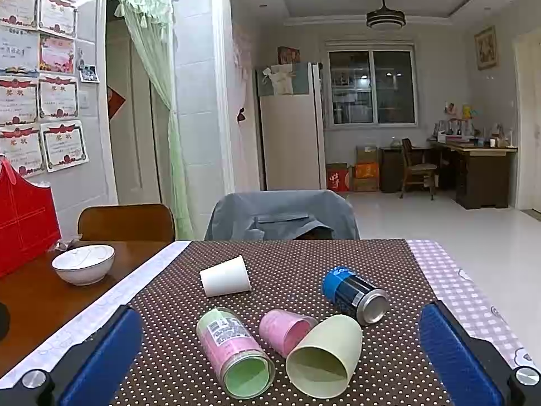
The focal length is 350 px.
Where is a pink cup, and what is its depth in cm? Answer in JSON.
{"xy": [282, 328], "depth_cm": 44.0}
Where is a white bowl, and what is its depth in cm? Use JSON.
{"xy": [81, 268], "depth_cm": 67.8}
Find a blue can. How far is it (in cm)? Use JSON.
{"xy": [354, 296], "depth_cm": 51.2}
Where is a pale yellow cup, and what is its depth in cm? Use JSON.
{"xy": [320, 366], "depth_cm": 41.4}
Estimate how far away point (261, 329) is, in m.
0.472
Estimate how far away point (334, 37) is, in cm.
466.5
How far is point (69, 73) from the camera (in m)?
1.288
